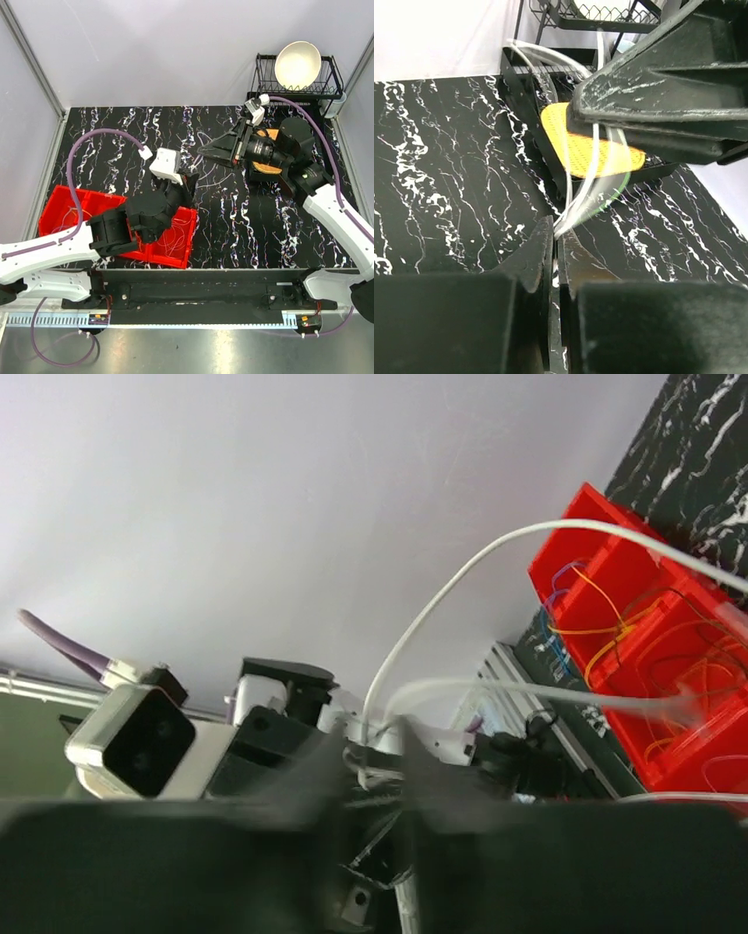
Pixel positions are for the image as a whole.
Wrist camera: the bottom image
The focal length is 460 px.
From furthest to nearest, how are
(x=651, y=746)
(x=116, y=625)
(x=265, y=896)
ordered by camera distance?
(x=116, y=625)
(x=651, y=746)
(x=265, y=896)

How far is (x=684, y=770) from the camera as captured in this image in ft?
1.26

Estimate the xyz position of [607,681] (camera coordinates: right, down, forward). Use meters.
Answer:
(0.243, 0.024, 0.481)

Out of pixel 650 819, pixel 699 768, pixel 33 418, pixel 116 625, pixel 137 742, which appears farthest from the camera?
pixel 116 625

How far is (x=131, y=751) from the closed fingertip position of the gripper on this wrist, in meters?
0.12

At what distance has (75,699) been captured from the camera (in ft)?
2.63

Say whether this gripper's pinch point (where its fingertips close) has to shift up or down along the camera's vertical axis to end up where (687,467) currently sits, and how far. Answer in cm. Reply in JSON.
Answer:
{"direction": "up", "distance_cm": 24.9}

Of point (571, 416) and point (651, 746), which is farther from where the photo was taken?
point (571, 416)

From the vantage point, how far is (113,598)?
745mm

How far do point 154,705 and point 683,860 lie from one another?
0.22 meters

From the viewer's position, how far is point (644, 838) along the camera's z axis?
3.2cm

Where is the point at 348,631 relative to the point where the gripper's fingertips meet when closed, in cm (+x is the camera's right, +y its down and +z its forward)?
(-5.4, -6.9, 67.5)

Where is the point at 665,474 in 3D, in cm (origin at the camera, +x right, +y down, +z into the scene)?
(36.2, -23.3, 57.1)

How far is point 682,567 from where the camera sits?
42.5 cm

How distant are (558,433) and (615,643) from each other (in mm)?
395

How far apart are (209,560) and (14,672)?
39.7 cm

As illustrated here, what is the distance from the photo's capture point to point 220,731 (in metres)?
0.23

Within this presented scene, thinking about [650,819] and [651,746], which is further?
[651,746]

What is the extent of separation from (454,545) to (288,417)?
322 mm

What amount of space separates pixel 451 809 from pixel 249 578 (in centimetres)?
73.7

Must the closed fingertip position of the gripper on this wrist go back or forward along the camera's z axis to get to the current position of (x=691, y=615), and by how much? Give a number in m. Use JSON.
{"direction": "forward", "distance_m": 0.277}

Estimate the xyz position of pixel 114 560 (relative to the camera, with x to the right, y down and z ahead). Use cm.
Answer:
(-41.6, -15.6, 71.3)

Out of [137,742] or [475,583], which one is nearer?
[137,742]

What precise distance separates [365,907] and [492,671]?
26.83 inches

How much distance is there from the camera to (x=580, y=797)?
56.8 centimetres

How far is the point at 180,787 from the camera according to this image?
0.695 ft

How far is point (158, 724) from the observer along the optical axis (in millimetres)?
210
